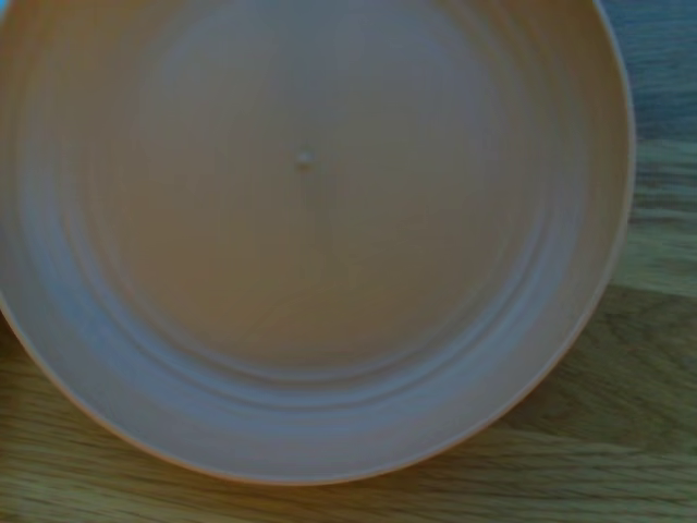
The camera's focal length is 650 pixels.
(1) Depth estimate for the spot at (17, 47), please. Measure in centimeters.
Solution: I'd estimate 21 centimeters.
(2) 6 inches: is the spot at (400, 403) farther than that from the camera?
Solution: yes
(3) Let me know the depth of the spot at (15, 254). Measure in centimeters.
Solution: Maybe 21 centimeters.
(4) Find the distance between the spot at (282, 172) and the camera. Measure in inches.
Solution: Depth: 9 inches.
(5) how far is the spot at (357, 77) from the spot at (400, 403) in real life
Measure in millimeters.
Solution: Just about 108 millimeters.
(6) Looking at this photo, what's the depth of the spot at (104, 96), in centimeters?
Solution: I'd say 22 centimeters.
